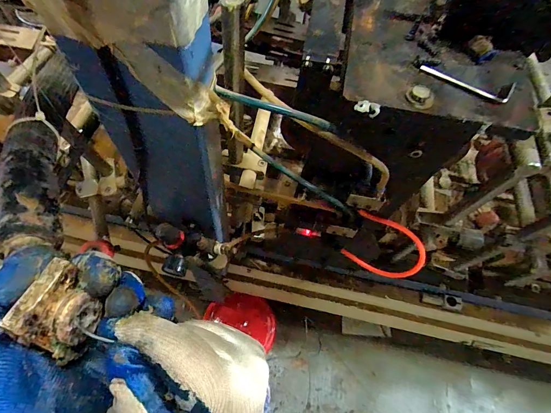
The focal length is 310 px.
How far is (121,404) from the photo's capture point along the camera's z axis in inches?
6.17

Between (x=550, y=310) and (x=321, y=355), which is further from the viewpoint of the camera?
(x=321, y=355)

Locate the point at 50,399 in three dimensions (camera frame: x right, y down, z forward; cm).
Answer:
(-13.6, 11.6, 17.6)

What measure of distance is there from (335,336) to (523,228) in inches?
35.92

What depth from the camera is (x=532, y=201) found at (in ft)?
2.010

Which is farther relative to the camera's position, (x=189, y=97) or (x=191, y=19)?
(x=189, y=97)

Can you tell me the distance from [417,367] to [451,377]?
125 millimetres

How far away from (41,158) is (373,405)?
142.4 centimetres

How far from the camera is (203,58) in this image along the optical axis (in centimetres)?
26.9

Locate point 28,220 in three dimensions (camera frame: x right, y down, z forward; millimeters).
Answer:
(-173, 10, 203)

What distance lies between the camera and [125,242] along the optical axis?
0.840 meters

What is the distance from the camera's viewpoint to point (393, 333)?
1.317m

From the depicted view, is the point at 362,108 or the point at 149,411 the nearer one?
the point at 149,411

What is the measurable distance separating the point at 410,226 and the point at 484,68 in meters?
0.351

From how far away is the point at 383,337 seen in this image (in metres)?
1.323

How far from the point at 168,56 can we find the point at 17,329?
0.205 meters

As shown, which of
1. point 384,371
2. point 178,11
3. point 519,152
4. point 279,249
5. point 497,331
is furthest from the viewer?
point 384,371

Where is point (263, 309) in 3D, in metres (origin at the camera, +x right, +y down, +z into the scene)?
(-0.057, 0.436, 1.316)

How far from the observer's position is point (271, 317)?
130.7 cm

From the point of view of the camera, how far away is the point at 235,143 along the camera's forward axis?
49.7cm

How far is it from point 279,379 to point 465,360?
2.340 feet

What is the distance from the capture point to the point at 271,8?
1.639 feet

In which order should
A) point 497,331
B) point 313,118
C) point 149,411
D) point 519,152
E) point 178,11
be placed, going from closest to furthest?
point 149,411, point 178,11, point 313,118, point 519,152, point 497,331
